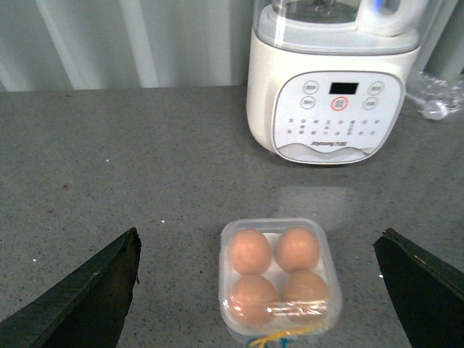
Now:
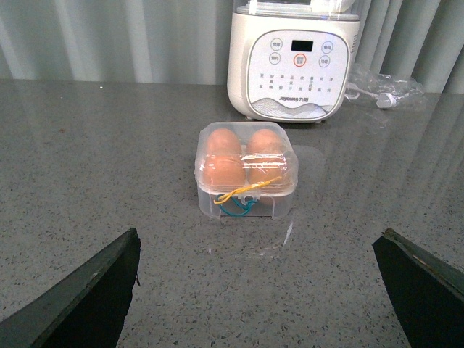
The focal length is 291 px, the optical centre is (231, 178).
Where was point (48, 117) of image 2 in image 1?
[48, 160]
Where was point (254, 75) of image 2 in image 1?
[282, 120]
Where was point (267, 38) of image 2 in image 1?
[299, 81]
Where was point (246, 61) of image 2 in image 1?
[271, 102]
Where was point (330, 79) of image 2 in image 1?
[376, 121]
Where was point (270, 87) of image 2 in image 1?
[301, 132]
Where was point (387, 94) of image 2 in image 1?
[438, 103]
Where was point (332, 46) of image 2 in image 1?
[382, 86]
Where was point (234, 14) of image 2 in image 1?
[255, 39]
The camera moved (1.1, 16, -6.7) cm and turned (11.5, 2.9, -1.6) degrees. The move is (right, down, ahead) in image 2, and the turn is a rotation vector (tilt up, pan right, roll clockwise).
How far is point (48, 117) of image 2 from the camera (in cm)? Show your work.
In image 1: (48, 160)
Lens distortion: small
Corrected for the turn = (48, 160) rotated by (-11.5, -2.9, 1.6) degrees = (25, 214)
Parallax in y = 214 - 117 = 97 px
Pixels from centre = 214 - 178 = 36 px
Depth = (focal length * move down - pixels from centre * move ahead) / parallax = (291 * 16 - 36 * (-6.7)) / 97 = (4656 - (-241.2)) / 97 = 4897.2 / 97 = 50.5 cm
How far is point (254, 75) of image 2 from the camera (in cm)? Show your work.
In image 1: (282, 120)
Lens distortion: small
Corrected for the turn = (282, 120) rotated by (-11.5, -2.9, 1.6) degrees = (267, 181)
Parallax in y = 181 - 75 = 106 px
Pixels from centre = 181 - 178 = 3 px
Depth = (focal length * move down - pixels from centre * move ahead) / parallax = (291 * 16 - 3 * (-6.7)) / 106 = (4656 - (-20.1)) / 106 = 4676.1 / 106 = 44.1 cm
